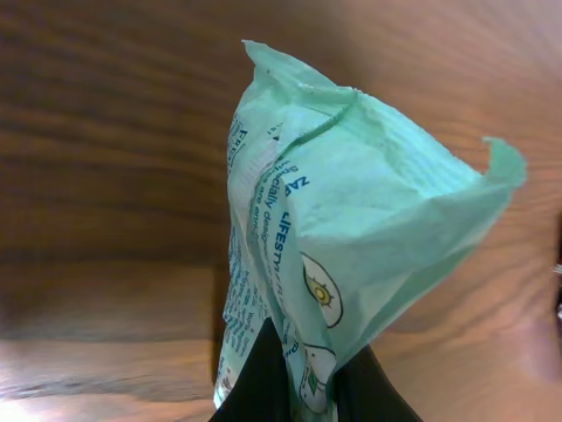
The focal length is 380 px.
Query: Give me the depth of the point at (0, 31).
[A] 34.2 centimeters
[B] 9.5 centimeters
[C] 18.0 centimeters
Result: B
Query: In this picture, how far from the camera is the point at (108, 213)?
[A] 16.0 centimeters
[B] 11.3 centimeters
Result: B
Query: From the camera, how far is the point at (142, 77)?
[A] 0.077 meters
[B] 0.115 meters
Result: B
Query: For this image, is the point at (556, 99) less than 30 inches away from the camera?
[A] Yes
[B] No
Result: A
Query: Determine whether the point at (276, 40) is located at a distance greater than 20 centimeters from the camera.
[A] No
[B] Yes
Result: A
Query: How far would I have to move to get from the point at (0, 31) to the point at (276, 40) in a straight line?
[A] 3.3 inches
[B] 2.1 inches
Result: A
